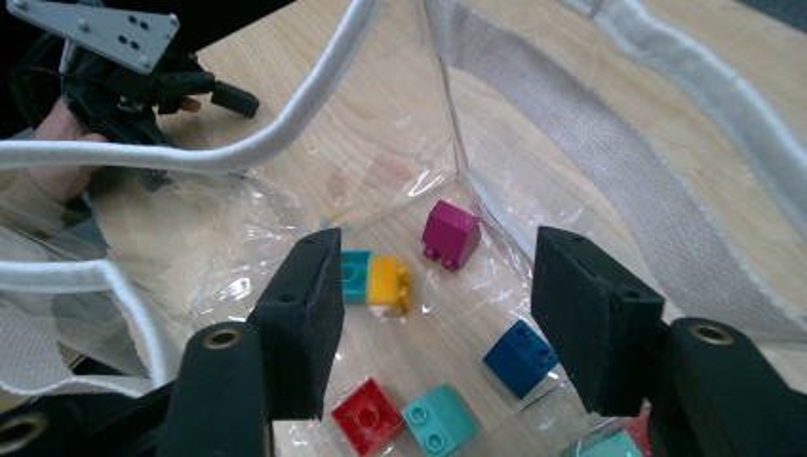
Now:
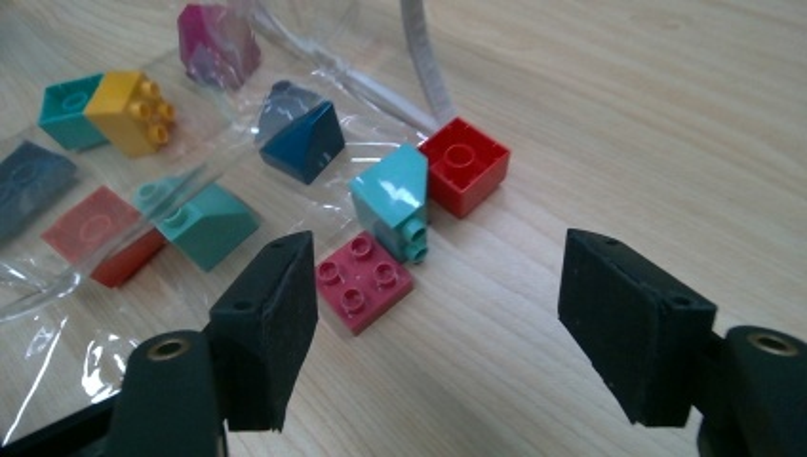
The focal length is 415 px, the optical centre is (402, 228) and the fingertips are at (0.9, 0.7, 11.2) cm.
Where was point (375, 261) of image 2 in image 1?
out of view
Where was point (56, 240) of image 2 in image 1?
[342, 421]
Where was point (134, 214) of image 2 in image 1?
[397, 415]
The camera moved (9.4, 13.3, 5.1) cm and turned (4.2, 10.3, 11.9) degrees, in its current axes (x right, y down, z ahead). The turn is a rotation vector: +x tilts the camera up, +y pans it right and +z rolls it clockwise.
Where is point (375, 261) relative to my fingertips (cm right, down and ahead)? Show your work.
In image 1: out of view, so can't triangulate
Depth ≈ 16.6 cm
Right of the camera = (x − centre x) × depth ÷ focal length = (375 − 402) × 16.6 ÷ 415 = -1.1 cm
Down from the camera = (y − centre y) × depth ÷ focal length = (261 − 228) × 16.6 ÷ 415 = 1.3 cm
From the fingertips = (right, down, depth) − fingertips = (-1.1, 1.3, 16.6) − (0.9, 0.7, 11.2) = (-2.0, 0.6, 5.4) cm
If I closed now, would that point be between the fingertips? no
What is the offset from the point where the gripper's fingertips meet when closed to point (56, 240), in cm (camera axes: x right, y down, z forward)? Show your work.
In image 1: (342, 421)
Lens distortion: small
With the camera's turn undone = (342, 421) rotated by (-4.2, -10.3, -11.9) degrees = (308, 484)
Parallax in x = 308 − 56 = 252 px
Pixels from centre = 308 − 402 = -94 px
Depth = (focal length × move right − pixels from centre × move ahead) ÷ parallax = (415 × 9.4 − (-94) × 5.1) ÷ 252 = (3901 − (-479.4)) ÷ 252 = 4380.4 ÷ 252 = 17.4 cm
Right of the camera ≈ -14.7 cm
Down from the camera ≈ 0.5 cm
From the fingertips = (right, down, depth) − fingertips = (-14.7, 0.5, 17.4) − (0.9, 0.7, 11.2) = (-15.6, -0.2, 6.2) cm
If I closed now, would that point be between the fingertips? no
